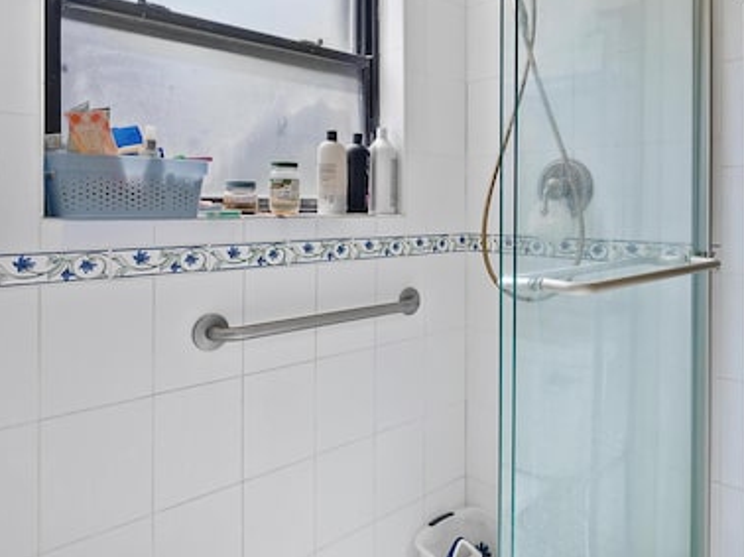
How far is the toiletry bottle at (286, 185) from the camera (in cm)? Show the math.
Edge pixels: (285, 161), (284, 217)
Physical size ≈ 13.2 cm
Size in the image = √((285 - 284)² + (217 - 161)²) = 56 px
Focal length ≈ 610 px
Depth = focal length · physical size / size in the image = 610 · 13.2 / 56 = 143.8 cm
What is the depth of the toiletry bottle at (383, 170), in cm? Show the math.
Edge pixels: (383, 126), (382, 214)
Physical size ≈ 24.2 cm
Size in the image = √((383 - 382)² + (214 - 126)²) = 88 px
Depth = focal length · physical size / size in the image = 610 · 24.2 / 88 = 167.8 cm
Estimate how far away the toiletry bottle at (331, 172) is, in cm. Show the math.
Edge pixels: (332, 130), (331, 214)
Physical size ≈ 21.9 cm
Size in the image = √((332 - 331)² + (214 - 130)²) = 84 px
Depth = focal length · physical size / size in the image = 610 · 21.9 / 84 = 159.0 cm
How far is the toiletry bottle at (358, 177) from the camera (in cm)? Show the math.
Edge pixels: (358, 132), (358, 213)
Physical size ≈ 22.1 cm
Size in the image = 213 - 132 = 81 px
Depth = focal length · physical size / size in the image = 610 · 22.1 / 81 = 166.4 cm
